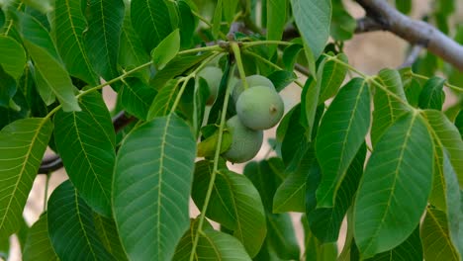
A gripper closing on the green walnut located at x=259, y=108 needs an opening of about 0.044 meters.
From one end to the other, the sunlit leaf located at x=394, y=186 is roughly 0.125 meters.
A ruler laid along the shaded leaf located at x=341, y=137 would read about 0.116 meters.
